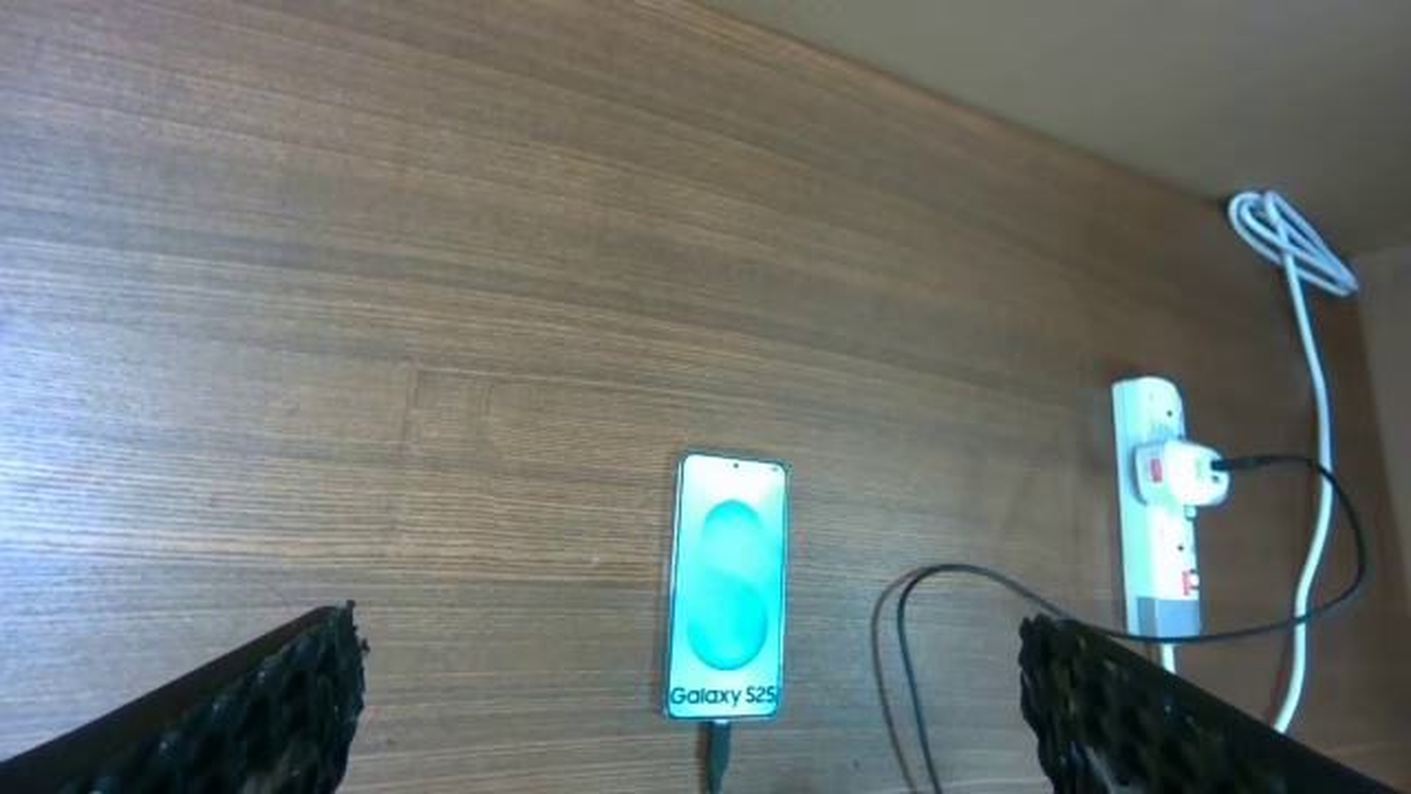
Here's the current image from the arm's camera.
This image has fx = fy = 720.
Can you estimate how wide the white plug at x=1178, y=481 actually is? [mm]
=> roughly 64 millimetres
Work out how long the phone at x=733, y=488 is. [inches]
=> around 5.7 inches
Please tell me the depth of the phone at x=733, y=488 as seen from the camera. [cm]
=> 42.0 centimetres, roughly.
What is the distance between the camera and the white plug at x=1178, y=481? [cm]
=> Approximately 52.2 centimetres.
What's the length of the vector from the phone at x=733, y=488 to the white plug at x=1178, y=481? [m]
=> 0.347 metres or so.
